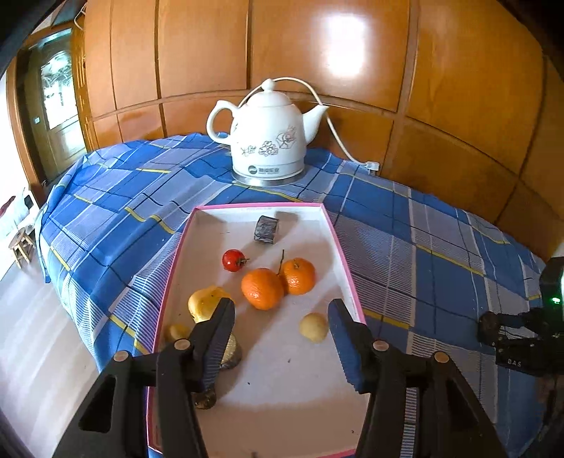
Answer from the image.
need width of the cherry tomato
2.8 centimeters
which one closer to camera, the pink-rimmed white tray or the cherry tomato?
the pink-rimmed white tray
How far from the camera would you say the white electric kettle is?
33.3 centimeters
